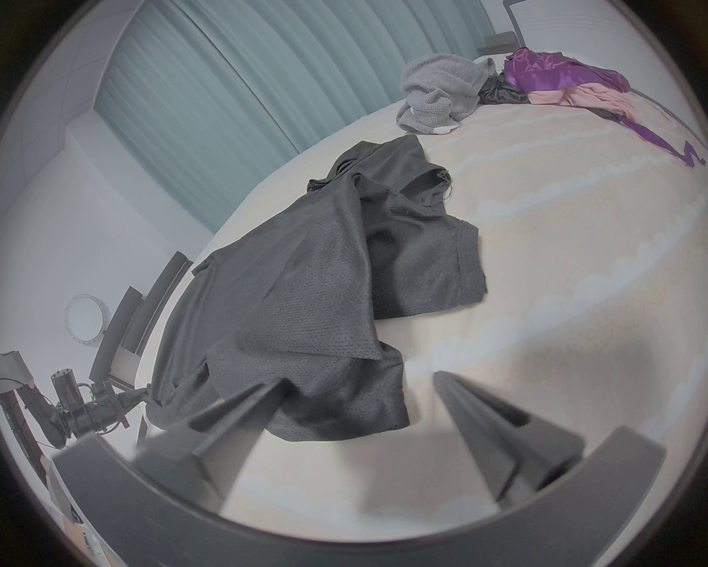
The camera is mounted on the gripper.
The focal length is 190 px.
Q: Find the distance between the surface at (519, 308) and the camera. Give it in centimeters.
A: That's 7.2 cm.
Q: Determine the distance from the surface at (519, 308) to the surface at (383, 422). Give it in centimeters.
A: Around 8.0 cm.
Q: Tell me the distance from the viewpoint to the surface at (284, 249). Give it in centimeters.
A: It's roughly 21.7 cm from the lens.
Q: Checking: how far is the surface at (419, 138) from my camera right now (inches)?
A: 9.5 in.
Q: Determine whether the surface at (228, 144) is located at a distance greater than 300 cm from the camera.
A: nope
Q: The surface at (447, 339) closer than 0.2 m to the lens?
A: yep
